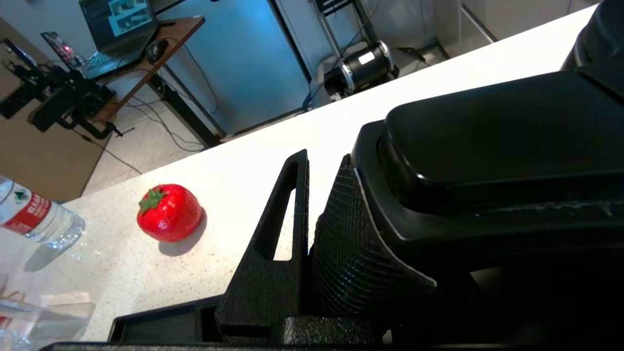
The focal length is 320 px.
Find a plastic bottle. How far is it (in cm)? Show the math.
Pixel: (33, 216)
Opposite edges: (24, 235), (44, 198)
Apparent span = √((44 − 24)² + (235 − 198)²) = 42 px
Physical span ≈ 6.1 cm
Distance = focal length × physical span ÷ apparent span = 320 × 6.1 ÷ 42 = 46.5 cm
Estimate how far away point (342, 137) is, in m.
0.431
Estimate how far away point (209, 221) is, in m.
0.432
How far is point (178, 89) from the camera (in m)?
1.665
